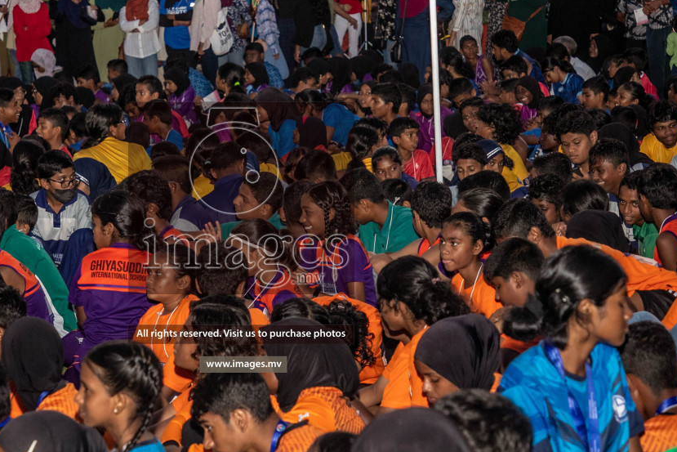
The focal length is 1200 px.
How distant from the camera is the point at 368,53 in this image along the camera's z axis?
14062 millimetres

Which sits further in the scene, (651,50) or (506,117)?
(651,50)

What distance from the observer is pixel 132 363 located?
3.83 metres

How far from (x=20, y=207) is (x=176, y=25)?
8327 mm

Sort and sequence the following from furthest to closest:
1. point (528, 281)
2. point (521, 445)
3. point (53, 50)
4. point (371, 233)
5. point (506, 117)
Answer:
point (53, 50) > point (506, 117) > point (371, 233) > point (528, 281) > point (521, 445)

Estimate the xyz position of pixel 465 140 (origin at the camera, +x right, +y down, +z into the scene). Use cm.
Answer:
(82, -56, 793)

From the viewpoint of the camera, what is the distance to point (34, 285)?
575cm

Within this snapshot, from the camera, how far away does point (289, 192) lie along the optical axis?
20.4 feet

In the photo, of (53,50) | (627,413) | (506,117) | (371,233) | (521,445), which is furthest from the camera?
(53,50)

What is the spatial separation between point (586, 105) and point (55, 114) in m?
4.40

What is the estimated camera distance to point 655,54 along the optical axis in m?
13.9

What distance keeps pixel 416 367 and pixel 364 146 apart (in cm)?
452

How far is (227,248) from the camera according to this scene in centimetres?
553

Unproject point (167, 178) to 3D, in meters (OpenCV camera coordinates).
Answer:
(-1.02, -0.28, 7.16)

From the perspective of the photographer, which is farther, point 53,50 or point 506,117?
point 53,50

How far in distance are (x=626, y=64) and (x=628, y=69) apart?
0.67 ft

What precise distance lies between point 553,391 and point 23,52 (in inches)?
485

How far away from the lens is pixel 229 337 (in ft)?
14.2

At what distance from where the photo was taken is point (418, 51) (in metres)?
15.0

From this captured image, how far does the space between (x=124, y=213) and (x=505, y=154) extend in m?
3.33

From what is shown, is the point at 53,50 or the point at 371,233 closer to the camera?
the point at 371,233

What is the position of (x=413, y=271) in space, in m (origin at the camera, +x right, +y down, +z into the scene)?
(0.28, 0.17, 4.62)

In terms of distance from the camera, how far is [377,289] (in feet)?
16.0
